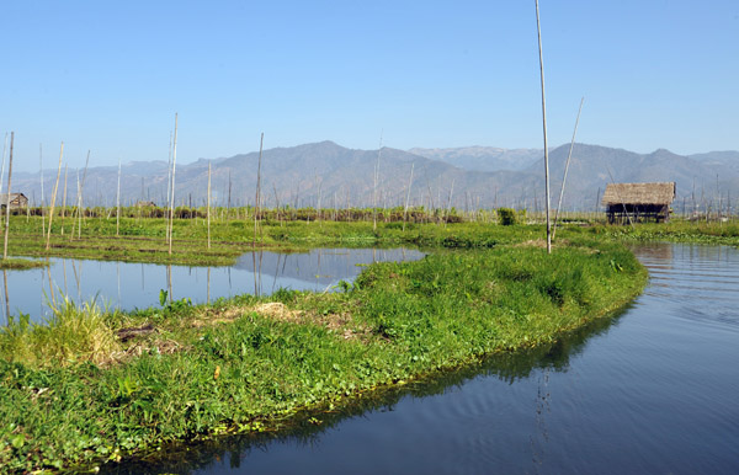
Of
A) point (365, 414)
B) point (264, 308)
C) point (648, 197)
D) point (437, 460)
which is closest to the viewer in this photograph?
point (437, 460)

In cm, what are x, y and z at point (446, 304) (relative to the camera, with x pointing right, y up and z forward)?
(209, -182, 1445)

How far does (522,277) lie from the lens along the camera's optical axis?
63.9 feet

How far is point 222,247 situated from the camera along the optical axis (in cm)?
4250

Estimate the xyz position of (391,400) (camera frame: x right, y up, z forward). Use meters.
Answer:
(0.42, -3.16, 10.34)

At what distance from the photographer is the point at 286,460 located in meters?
7.92

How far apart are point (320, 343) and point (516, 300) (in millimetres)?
7539

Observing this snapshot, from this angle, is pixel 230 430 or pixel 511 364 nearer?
pixel 230 430

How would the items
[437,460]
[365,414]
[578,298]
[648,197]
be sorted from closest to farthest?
[437,460], [365,414], [578,298], [648,197]

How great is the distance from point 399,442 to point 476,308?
23.4 ft

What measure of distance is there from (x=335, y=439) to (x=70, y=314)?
5.44 m

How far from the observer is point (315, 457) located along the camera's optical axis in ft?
26.4

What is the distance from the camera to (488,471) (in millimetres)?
7613

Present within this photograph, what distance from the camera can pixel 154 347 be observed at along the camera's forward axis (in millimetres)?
9602

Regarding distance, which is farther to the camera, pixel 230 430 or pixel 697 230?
pixel 697 230

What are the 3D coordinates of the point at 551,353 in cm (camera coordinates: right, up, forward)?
(476, -305, 1398)

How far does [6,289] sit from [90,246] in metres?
18.3

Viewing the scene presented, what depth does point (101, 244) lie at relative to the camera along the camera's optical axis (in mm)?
41594

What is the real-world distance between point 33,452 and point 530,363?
10.3m

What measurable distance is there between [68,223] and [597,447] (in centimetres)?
6356

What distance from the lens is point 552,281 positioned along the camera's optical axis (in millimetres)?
17703

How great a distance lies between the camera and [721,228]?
5962 cm

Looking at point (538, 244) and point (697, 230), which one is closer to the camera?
point (538, 244)
